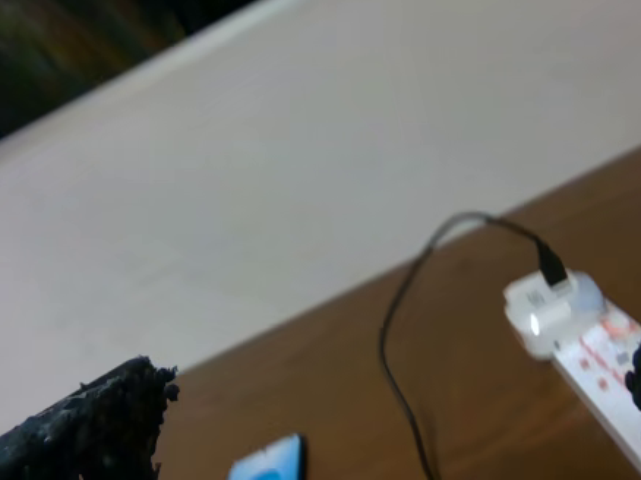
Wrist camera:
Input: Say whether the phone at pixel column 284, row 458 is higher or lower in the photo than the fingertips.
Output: In the photo, the phone at pixel column 284, row 458 appears lower than the fingertips.
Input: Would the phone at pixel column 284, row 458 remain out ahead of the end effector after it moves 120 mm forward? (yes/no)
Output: Yes.
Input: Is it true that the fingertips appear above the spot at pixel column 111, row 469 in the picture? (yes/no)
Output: Yes.
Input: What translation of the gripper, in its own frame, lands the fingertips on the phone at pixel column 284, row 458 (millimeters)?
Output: Shift 81 mm to the left, 283 mm down and 206 mm forward.
